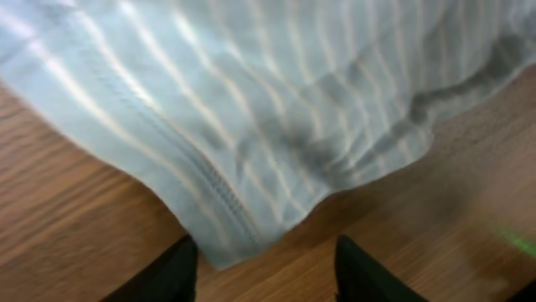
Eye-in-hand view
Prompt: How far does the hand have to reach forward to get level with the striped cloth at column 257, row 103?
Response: Along the gripper's pointing direction, the striped cloth at column 257, row 103 lies ahead of the fingertips by 0.8 inches.

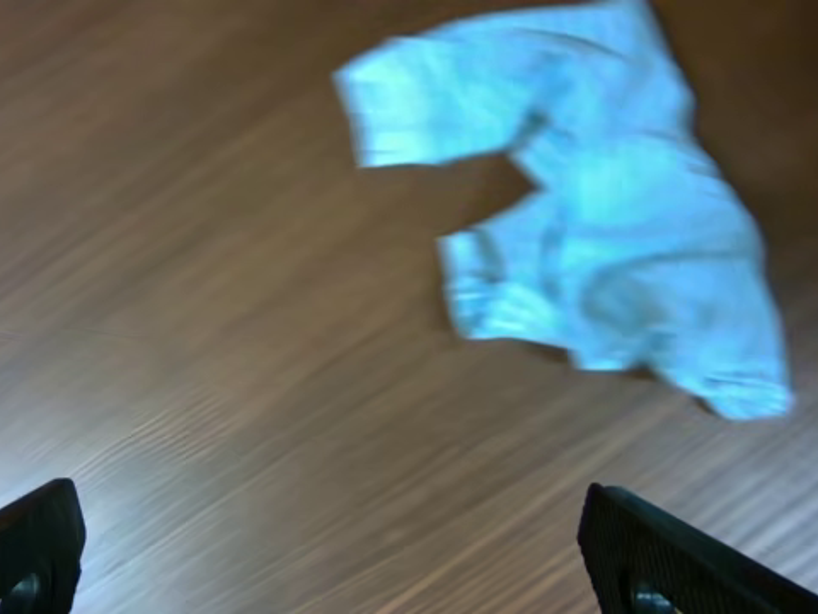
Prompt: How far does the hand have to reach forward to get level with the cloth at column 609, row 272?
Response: Along the gripper's pointing direction, the cloth at column 609, row 272 lies ahead of the fingertips by 7.0 inches.

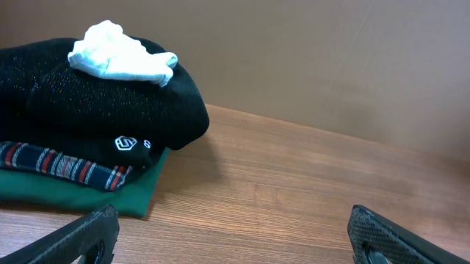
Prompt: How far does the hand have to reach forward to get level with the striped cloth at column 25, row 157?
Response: Along the gripper's pointing direction, the striped cloth at column 25, row 157 lies ahead of the fingertips by 5.7 inches.

